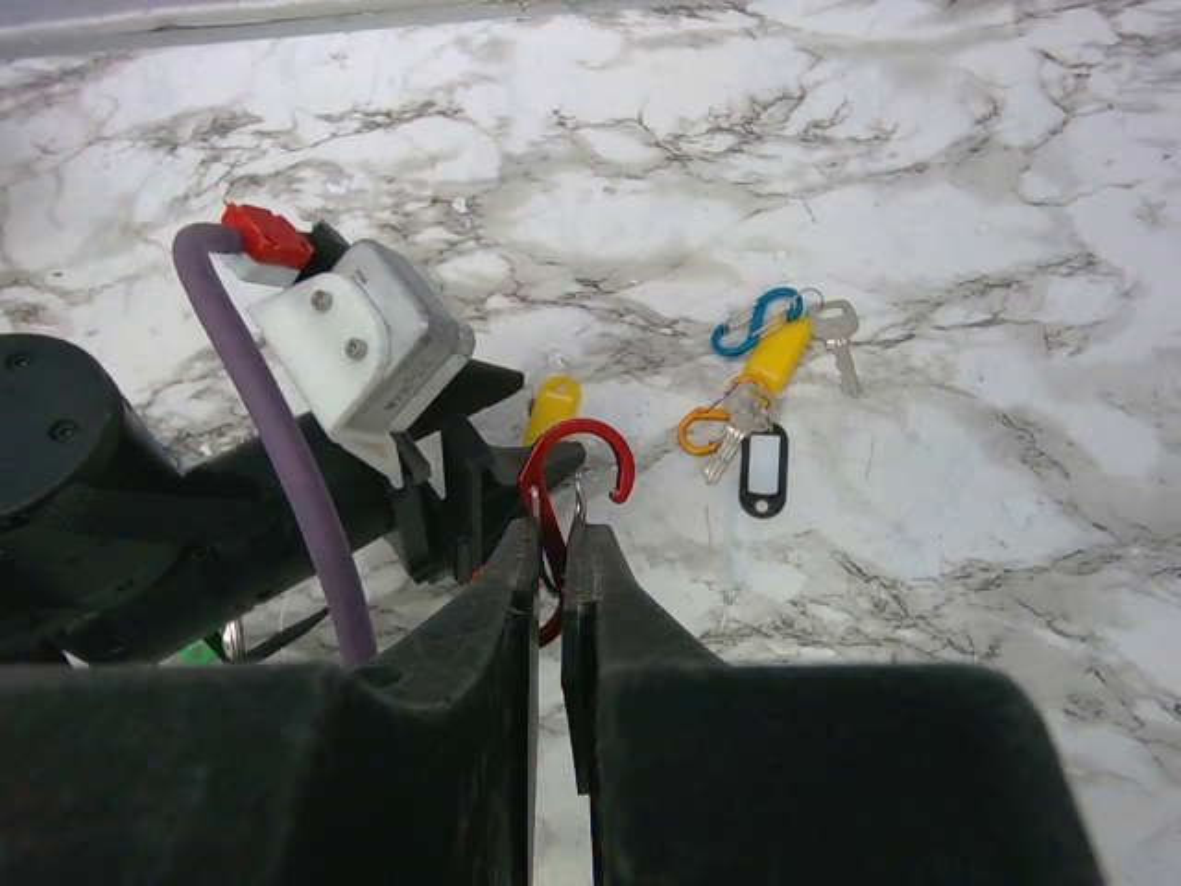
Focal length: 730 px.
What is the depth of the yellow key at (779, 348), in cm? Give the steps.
Actual size ≈ 3.9 cm
Opposite edges: (759, 382), (797, 319)
Size in pixels = √((797 - 759)² + (382 - 319)²) = 74 px
Distance from the camera = focal length × actual size / size in pixels = 730 × 3.9 / 74 = 38.5 cm
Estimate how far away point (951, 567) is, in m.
0.326
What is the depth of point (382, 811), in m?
0.036
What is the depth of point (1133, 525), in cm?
31.8
